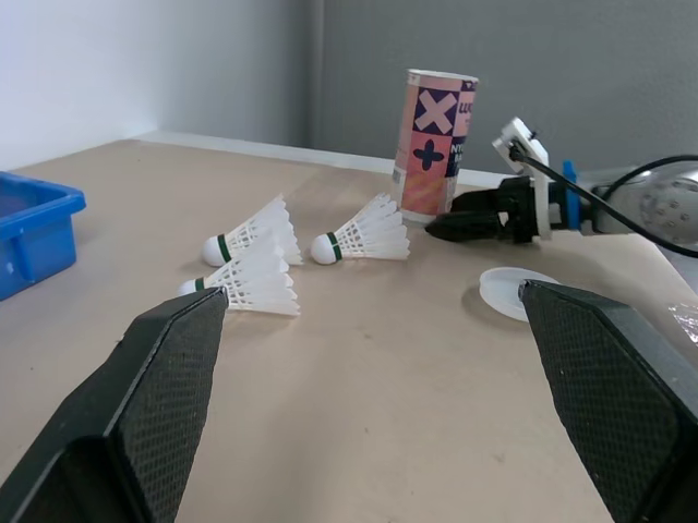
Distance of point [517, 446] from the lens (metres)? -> Around 0.207 m
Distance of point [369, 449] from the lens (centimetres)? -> Around 20.1 cm
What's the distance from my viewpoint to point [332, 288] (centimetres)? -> Around 32.9 cm
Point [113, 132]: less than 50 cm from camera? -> No
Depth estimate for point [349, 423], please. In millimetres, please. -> Around 214 mm
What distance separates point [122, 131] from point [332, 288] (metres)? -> Around 0.558 m
